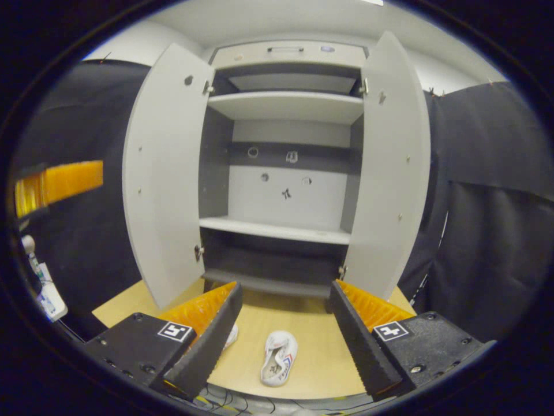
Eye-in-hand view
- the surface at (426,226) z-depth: 33.3 inches.
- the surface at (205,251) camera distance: 22.7 inches.
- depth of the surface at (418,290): 36.8 inches.
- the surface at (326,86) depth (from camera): 22.9 inches.
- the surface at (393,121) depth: 9.6 inches.
